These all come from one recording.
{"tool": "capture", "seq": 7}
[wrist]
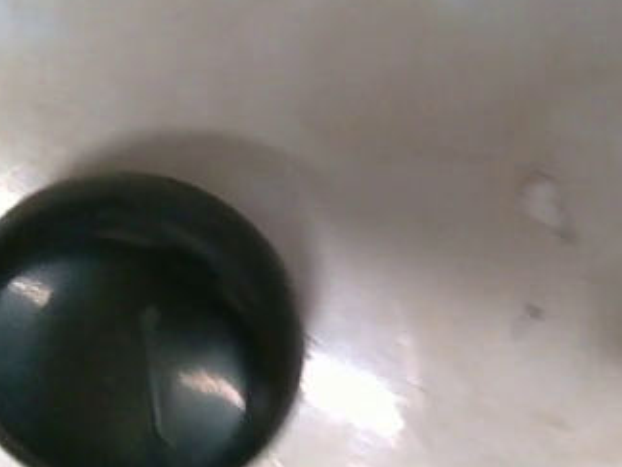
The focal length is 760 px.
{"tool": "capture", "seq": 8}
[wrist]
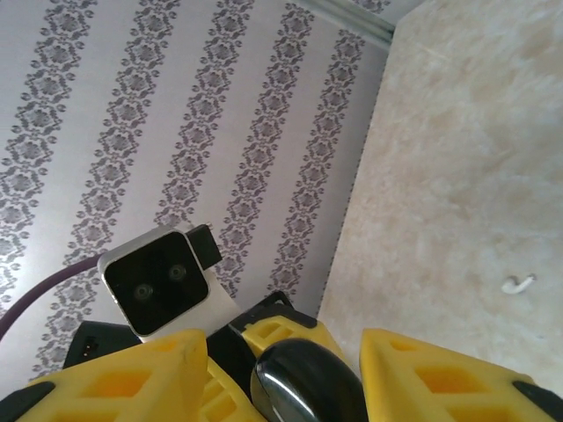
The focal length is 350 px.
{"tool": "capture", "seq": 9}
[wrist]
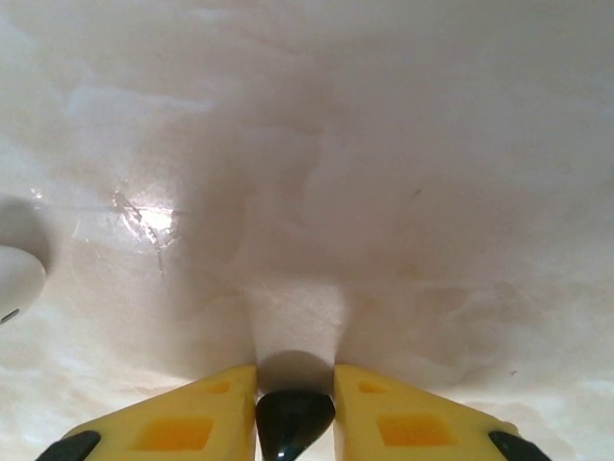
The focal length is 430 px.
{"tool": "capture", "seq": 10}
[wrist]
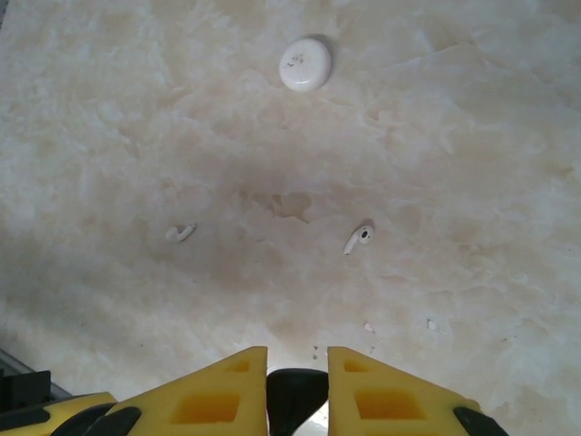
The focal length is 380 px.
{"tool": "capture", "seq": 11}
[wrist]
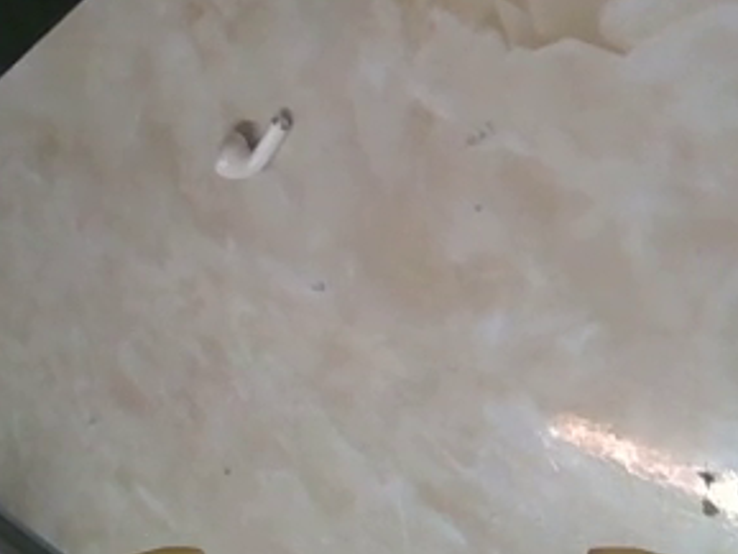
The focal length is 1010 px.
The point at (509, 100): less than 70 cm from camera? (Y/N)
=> Y
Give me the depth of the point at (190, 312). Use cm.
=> 39
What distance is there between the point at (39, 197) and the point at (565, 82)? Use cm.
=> 27
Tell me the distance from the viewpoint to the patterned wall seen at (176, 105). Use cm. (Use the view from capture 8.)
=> 69
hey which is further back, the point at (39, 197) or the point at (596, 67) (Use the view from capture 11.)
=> point at (39, 197)
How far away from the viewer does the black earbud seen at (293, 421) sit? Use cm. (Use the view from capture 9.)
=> 9
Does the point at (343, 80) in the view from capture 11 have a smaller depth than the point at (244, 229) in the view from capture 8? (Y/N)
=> Y
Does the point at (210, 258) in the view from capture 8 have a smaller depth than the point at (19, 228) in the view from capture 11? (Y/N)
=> Y
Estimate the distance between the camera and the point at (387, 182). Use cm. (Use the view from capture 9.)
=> 7
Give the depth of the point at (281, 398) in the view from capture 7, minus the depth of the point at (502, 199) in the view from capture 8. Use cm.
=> -30
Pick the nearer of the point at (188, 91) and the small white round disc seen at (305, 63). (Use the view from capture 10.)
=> small white round disc seen at (305, 63)
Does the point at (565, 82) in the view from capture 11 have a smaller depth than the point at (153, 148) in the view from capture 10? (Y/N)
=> Y
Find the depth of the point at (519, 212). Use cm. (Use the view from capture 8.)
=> 38
